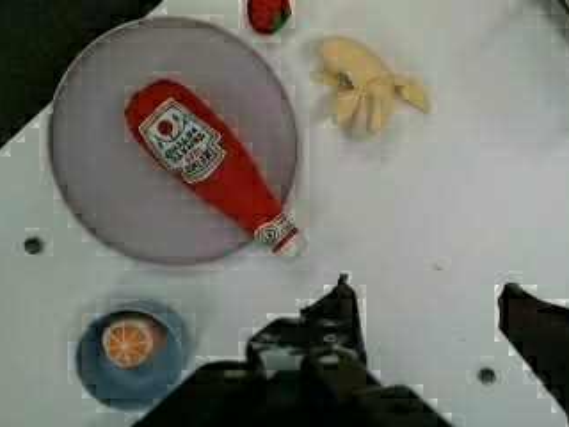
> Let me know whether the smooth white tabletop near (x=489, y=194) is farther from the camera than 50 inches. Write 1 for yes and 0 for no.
0
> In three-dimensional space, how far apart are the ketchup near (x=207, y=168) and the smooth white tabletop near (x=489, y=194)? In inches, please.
10.7 inches
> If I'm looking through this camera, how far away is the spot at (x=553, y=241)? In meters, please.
0.518 meters
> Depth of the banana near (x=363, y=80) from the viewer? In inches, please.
20.2 inches
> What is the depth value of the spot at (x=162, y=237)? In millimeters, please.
545 millimeters
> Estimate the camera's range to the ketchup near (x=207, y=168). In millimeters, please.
485 millimeters
